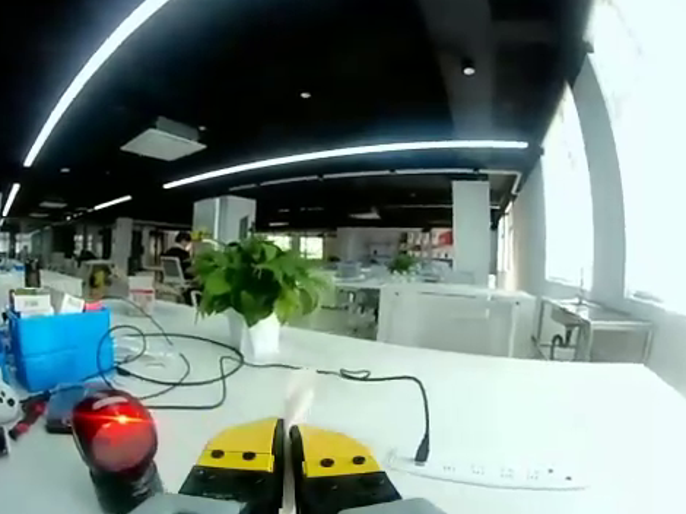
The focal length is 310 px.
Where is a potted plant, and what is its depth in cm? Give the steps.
Location: (256, 281)
Opposite edges: (215, 249), (288, 320)
Size in pixels = √((288 - 215)² + (320 - 249)²) = 102 px
Actual size ≈ 25.3 cm
Depth = focal length · actual size / size in pixels = 310 · 25.3 / 102 = 76.9 cm
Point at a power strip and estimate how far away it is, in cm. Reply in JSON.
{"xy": [505, 475], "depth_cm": 27.1}
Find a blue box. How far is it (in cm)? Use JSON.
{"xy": [60, 349], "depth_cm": 43.9}
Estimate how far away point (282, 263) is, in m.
0.748
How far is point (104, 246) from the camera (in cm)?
478.2
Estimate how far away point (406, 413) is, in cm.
48.1
